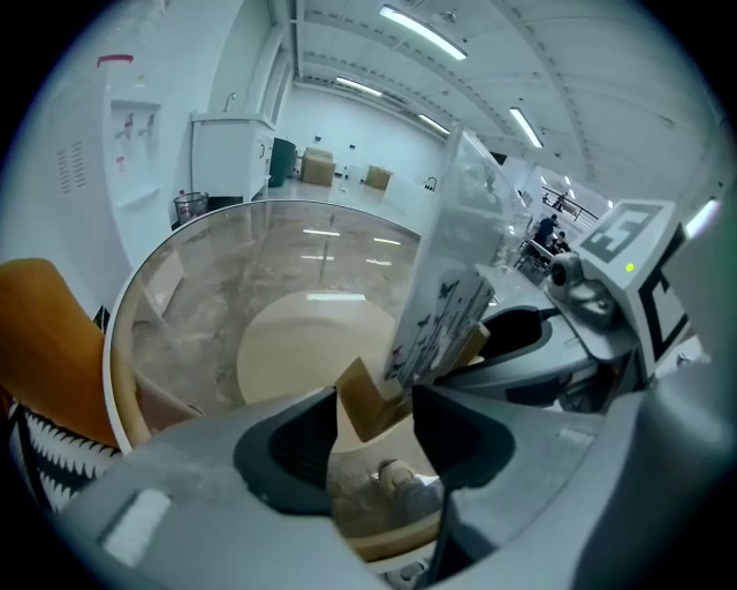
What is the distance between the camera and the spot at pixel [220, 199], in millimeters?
~1172 mm

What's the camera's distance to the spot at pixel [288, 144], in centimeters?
~164.1 cm

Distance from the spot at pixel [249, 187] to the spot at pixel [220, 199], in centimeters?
~53.4 cm

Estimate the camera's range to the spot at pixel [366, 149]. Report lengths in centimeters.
~419.0 cm

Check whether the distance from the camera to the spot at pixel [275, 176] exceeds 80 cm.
yes

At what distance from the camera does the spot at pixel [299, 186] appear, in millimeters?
~2424 mm

